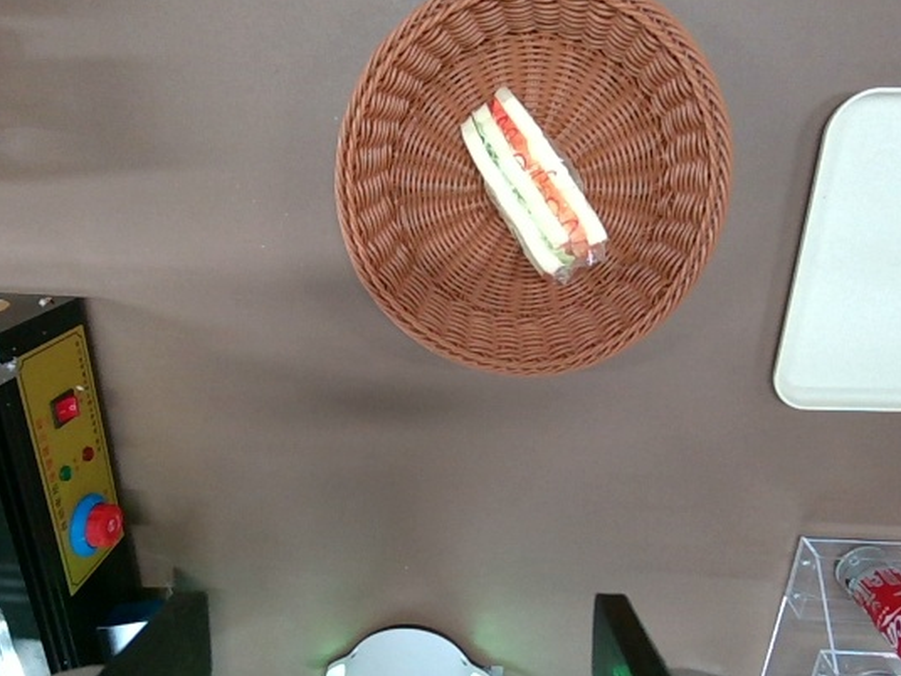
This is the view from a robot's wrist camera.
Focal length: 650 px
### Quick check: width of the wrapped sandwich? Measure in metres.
0.053 m

